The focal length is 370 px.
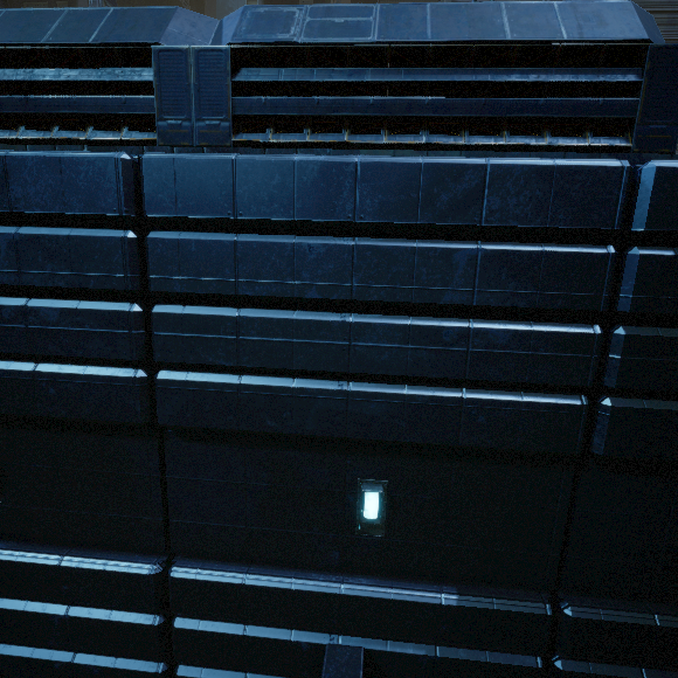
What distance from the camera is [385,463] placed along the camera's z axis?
5.30 meters

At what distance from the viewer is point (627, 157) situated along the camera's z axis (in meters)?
4.53

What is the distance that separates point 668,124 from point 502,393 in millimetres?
3746

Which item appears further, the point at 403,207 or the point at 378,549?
the point at 378,549

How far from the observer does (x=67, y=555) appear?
604 centimetres

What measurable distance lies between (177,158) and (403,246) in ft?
9.76

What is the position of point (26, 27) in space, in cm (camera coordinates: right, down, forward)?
(-428, -427, 540)

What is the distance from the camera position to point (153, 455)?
5.69 meters

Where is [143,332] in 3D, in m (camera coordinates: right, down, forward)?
(-2.68, -0.08, 5.23)

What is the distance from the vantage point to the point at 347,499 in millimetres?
5460

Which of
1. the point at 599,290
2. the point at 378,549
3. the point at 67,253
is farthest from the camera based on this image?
the point at 378,549

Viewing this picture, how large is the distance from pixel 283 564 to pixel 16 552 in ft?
14.2

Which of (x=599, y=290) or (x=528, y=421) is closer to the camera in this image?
(x=599, y=290)

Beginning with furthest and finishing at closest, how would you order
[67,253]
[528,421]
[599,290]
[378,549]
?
[378,549], [67,253], [528,421], [599,290]

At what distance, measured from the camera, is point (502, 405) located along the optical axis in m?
4.77

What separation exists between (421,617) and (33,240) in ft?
24.9

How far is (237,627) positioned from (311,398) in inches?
161

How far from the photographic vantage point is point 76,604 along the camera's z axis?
6.21 metres

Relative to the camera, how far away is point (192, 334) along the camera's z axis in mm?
5072

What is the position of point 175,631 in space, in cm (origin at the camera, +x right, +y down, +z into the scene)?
(-261, 471, 594)

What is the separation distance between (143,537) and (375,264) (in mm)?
5577

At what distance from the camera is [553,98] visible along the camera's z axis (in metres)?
4.54

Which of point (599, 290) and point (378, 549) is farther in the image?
point (378, 549)
